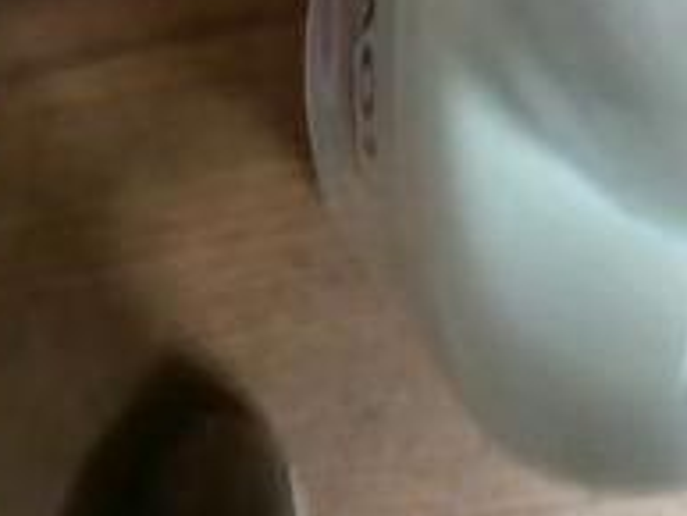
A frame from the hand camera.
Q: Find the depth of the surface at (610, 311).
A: 71 millimeters
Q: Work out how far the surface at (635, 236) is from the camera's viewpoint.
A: 70 millimeters
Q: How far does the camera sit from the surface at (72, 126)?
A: 150 millimeters
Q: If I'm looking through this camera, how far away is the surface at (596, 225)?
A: 69 millimeters
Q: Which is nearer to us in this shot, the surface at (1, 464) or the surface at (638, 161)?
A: the surface at (638, 161)
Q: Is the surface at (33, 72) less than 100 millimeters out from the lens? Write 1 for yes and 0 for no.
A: 0
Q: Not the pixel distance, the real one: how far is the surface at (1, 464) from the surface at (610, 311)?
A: 114 millimeters
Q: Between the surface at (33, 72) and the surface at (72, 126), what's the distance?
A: 8 millimeters
